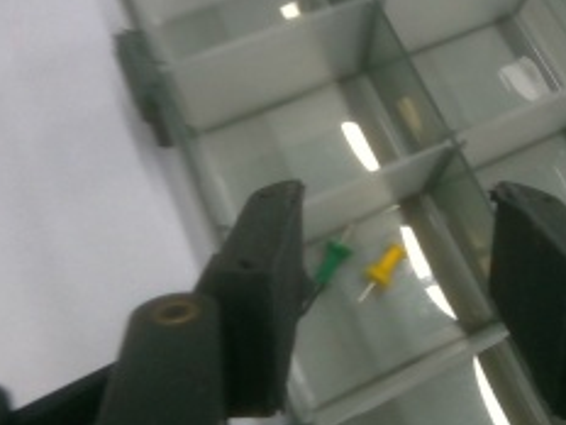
### need distance the green pushpin at pixel (328, 262) to the yellow pushpin at pixel (384, 267)
About 1.7 cm.

### For this image, determine the depth of the yellow pushpin at pixel (384, 267).
It's roughly 15.8 cm from the lens.

### closer one? the green pushpin at pixel (328, 262) / the spot at (86, 62)
The green pushpin at pixel (328, 262), I think.

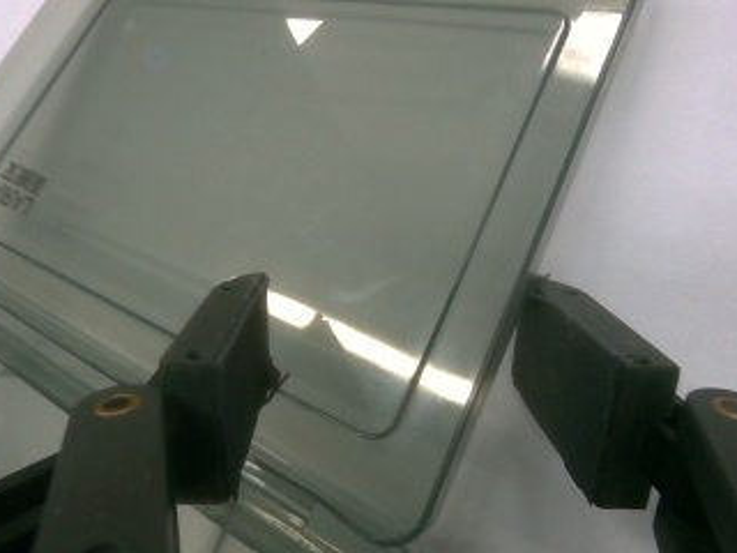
### need distance the lid at pixel (263, 139) to the spot at (636, 261)
About 10.8 cm.

### For this image, determine the depth of the spot at (519, 116).
It's roughly 12.6 cm from the lens.

### closer one? the spot at (111, 402) / the lid at pixel (263, 139)
The spot at (111, 402), I think.

